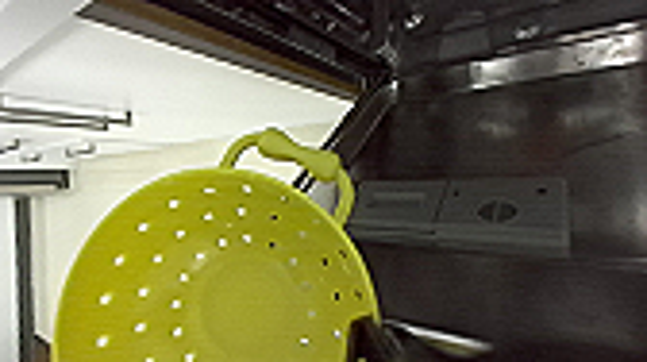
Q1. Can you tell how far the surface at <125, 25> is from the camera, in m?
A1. Roughly 0.358 m from the viewpoint.

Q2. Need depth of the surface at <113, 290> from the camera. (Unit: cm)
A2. Depth: 16.7 cm.

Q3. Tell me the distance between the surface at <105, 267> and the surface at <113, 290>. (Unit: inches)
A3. Approximately 0.5 in.

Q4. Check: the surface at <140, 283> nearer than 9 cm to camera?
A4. Nope.

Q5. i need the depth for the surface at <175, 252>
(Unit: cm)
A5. Close to 17.6 cm.

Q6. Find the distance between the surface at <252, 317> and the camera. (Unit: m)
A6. About 0.168 m.

